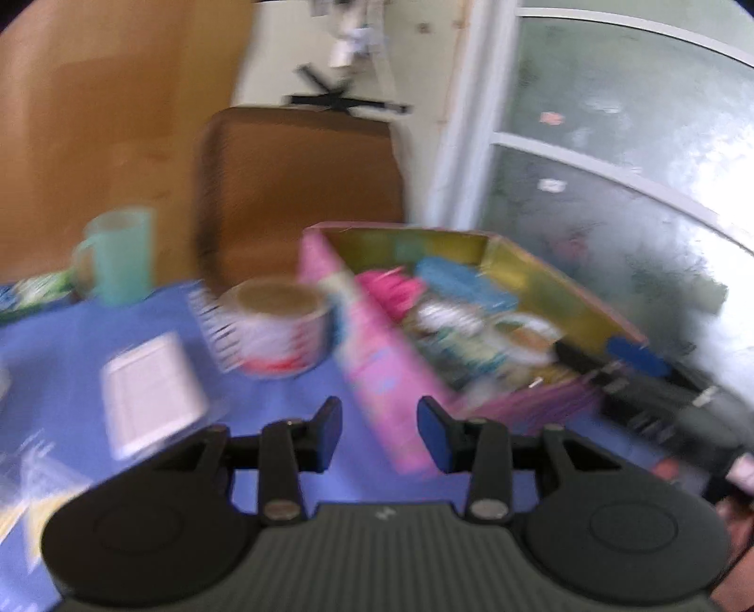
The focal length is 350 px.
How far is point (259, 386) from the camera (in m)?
0.26
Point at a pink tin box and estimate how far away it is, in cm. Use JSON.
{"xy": [377, 377], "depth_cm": 24.8}
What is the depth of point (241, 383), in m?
0.26
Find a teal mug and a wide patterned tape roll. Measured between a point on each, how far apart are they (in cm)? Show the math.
Teal mug: pixel (120, 254), depth ≈ 30.2 cm
Wide patterned tape roll: pixel (278, 325), depth ≈ 25.1 cm
Gap in the image plane ≈ 22.7 cm
Depth gap = 30.2 − 25.1 = 5.1 cm
Total distance = √(gap in the image plane² + depth gap²) = √(22.7² + 5.1²) = 23.3 cm
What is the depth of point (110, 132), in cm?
28.9
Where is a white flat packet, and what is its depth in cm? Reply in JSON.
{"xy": [151, 386], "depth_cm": 21.0}
